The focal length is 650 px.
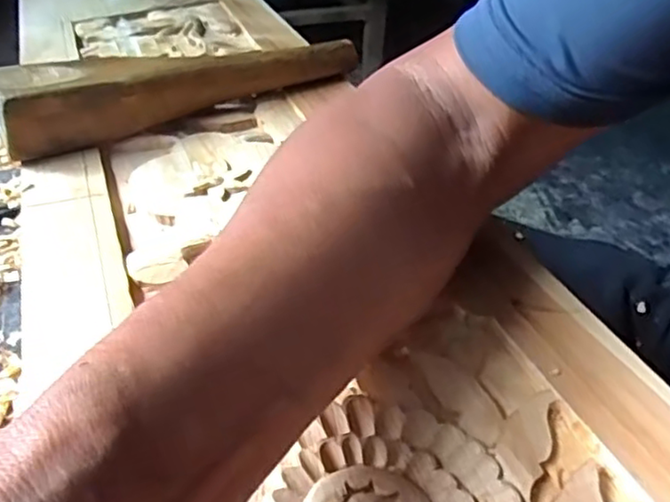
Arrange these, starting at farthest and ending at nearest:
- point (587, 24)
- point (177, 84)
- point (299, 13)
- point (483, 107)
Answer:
point (299, 13), point (177, 84), point (483, 107), point (587, 24)

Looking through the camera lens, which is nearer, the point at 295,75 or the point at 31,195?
the point at 31,195

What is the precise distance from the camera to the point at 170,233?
0.36m

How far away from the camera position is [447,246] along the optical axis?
10.87 inches

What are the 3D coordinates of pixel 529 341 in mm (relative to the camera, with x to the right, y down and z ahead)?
(86, 40, 305)

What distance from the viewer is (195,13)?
66.5 cm

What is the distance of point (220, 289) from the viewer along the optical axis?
0.19 meters

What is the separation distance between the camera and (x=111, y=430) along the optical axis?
0.465 ft

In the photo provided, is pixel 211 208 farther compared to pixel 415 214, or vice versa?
pixel 211 208

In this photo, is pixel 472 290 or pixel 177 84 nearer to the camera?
pixel 472 290

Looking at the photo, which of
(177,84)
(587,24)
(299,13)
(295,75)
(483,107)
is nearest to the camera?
(587,24)

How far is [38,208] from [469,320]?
247 mm

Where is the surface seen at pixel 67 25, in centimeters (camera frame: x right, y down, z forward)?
(-26.4, -22.4, 61.8)

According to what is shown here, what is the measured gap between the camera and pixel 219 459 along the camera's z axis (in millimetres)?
165

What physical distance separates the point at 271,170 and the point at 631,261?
403 millimetres

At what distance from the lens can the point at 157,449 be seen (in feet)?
0.49

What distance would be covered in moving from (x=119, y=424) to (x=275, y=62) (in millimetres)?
392

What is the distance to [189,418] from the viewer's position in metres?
0.16

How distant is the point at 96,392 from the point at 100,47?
520mm

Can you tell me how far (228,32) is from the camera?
2.087 feet

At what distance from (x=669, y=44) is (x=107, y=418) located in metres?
0.23

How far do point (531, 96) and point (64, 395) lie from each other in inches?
8.27

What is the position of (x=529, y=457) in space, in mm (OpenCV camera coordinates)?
(72, 77, 258)
